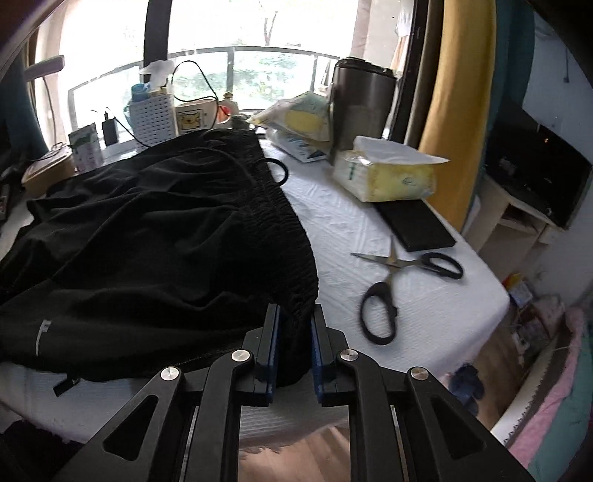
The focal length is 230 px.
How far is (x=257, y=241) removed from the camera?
0.164m

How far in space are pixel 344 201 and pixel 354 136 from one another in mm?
106

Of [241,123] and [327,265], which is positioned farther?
[241,123]

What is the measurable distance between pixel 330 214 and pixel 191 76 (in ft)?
6.823

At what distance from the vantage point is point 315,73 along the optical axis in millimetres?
1707

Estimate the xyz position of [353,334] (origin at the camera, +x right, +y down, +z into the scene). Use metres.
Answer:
(0.040, 0.053, 0.141)

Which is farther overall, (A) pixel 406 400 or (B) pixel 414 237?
(B) pixel 414 237

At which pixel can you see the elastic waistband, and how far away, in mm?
(289, 230), 162 mm

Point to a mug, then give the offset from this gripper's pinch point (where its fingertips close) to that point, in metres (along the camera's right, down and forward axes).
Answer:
(195, 117), offset (-0.205, -0.321, 0.257)

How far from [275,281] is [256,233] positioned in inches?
1.79

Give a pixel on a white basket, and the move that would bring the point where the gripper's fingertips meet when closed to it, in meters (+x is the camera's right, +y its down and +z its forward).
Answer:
(154, 115), offset (-0.288, -0.322, 0.217)

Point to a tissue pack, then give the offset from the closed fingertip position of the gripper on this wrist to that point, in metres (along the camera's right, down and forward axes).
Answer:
(386, 174), offset (0.094, -0.117, 0.082)

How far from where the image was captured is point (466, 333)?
5.40 inches

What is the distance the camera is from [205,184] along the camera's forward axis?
23.0cm

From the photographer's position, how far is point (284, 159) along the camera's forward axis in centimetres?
33.4

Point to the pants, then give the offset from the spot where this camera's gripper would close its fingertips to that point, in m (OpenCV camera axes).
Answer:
(156, 237), offset (-0.117, -0.050, 0.040)

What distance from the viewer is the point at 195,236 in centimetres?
17.5

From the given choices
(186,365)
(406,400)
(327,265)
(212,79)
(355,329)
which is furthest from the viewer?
(212,79)

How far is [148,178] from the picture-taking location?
0.242 metres

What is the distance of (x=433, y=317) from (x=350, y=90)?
27.3 centimetres

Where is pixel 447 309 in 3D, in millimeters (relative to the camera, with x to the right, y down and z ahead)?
(128, 46, 154)

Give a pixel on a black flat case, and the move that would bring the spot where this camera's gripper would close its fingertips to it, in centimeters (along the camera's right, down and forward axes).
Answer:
(415, 226), offset (12.8, -6.5, 8.7)

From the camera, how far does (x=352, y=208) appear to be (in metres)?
0.244
